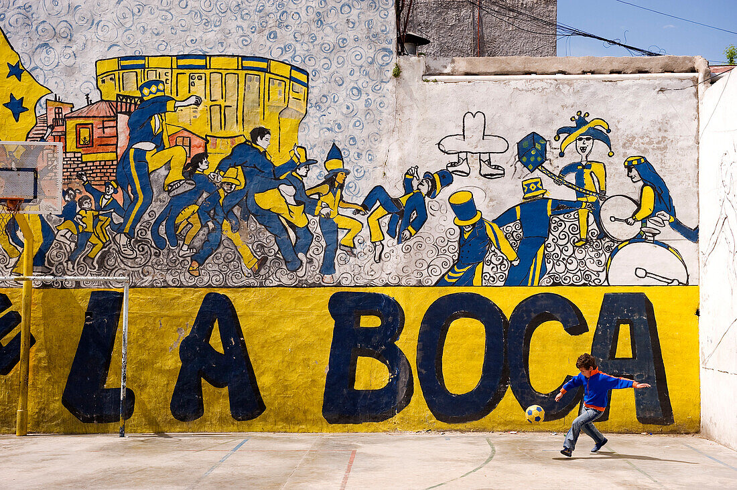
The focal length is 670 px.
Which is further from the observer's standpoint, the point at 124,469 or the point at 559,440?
the point at 559,440

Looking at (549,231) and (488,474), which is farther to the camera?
(549,231)

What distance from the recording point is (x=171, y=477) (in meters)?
6.62

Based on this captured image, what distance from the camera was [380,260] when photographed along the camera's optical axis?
9203mm

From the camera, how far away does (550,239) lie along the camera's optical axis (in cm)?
914

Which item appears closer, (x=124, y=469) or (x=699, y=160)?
(x=124, y=469)

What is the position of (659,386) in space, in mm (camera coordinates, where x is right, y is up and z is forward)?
(3859, -1879, 8930)

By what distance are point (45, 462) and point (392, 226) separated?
5029 millimetres

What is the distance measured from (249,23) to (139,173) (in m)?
2.60

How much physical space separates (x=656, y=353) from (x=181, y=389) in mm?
6371

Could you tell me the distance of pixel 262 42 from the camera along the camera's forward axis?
941 centimetres

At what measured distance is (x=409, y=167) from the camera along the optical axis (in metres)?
9.29

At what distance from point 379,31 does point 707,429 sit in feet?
22.5

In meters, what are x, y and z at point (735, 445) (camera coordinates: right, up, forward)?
(4.30, -2.35, 7.88)

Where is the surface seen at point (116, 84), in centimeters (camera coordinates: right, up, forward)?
(-352, 224, 939)

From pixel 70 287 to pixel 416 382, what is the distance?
4.89 metres

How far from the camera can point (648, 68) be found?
9.30 m

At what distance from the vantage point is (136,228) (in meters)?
9.27

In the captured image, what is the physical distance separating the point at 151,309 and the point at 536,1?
13.8 m

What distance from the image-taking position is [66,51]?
9.41 m

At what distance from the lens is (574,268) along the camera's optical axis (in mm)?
9094
